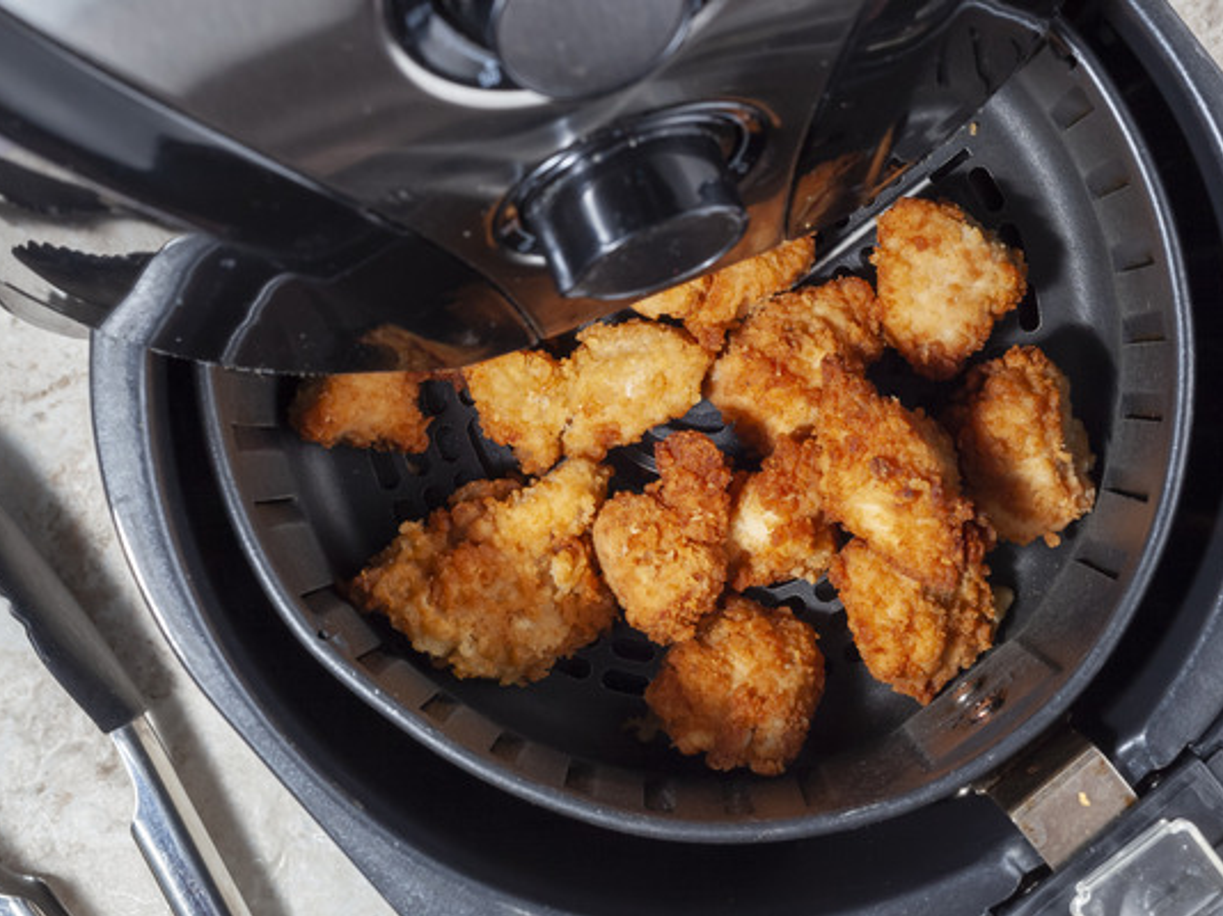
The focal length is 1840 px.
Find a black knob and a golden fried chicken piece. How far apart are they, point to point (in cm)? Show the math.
Black knob: pixel (635, 214), depth ≈ 31.7 cm
Golden fried chicken piece: pixel (498, 575), depth ≈ 45.3 cm
Offset across the image ≈ 7.8 cm
Depth offset = 45.3 - 31.7 = 13.6 cm
Straight-line distance = sqrt(offset across the image^2 + depth offset^2) = sqrt(7.8^2 + 13.6^2) = 15.7 cm
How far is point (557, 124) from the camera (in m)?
0.311
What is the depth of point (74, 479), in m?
0.514
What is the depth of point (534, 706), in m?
0.479
